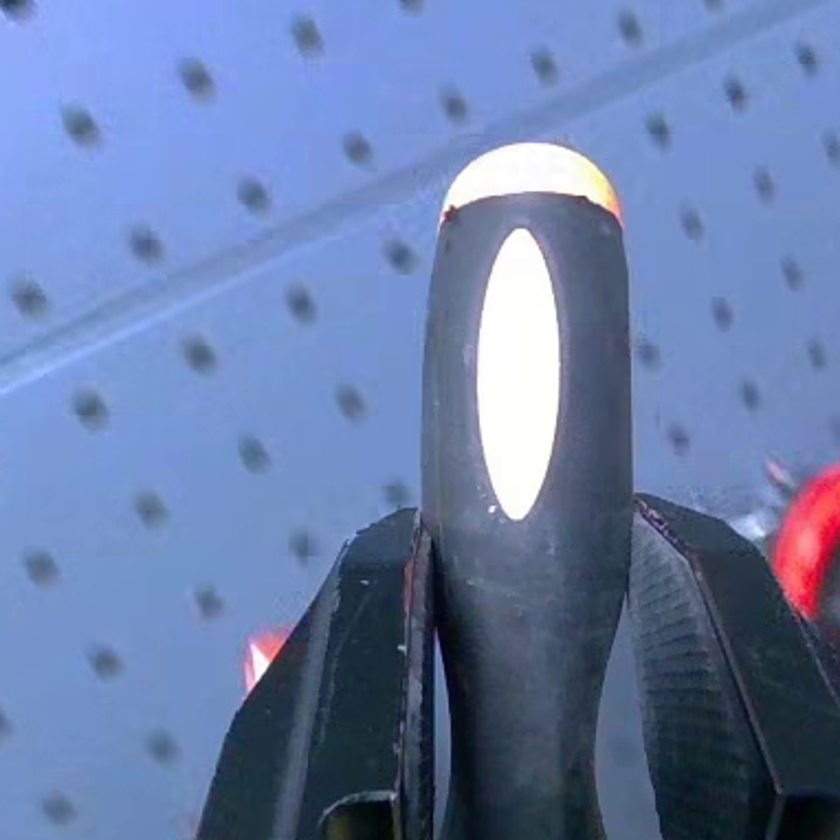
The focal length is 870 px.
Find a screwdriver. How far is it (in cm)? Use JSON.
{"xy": [528, 445], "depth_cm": 8.9}
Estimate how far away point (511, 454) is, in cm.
9.0
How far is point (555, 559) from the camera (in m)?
0.088
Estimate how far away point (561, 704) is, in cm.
8.8
